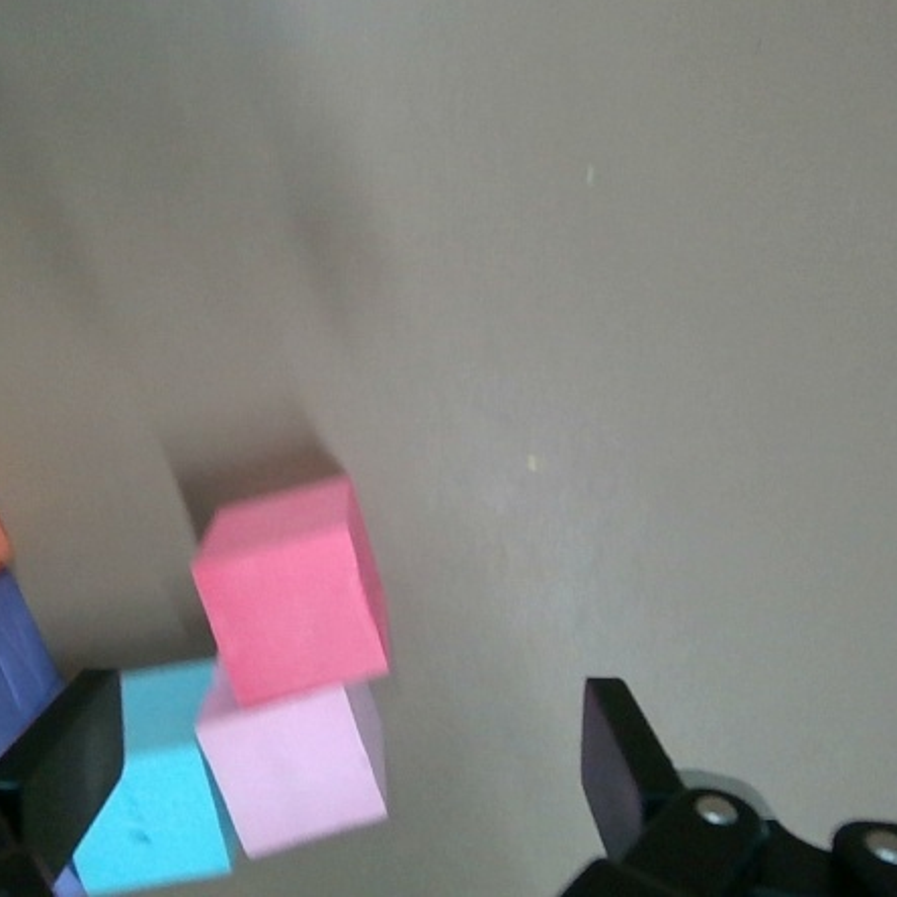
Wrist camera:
Relative move from jaws to the pale pink block seen at x=290, y=766?
A: 0.031 meters to the left, then 0.076 meters down, then 0.117 meters forward
B: 0.031 meters to the right, then 0.076 meters down, then 0.117 meters forward
C: 0.031 meters to the right, then 0.076 meters up, then 0.117 meters forward
D: 0.031 meters to the left, then 0.076 meters up, then 0.117 meters forward
A: 0.031 meters to the left, then 0.076 meters down, then 0.117 meters forward
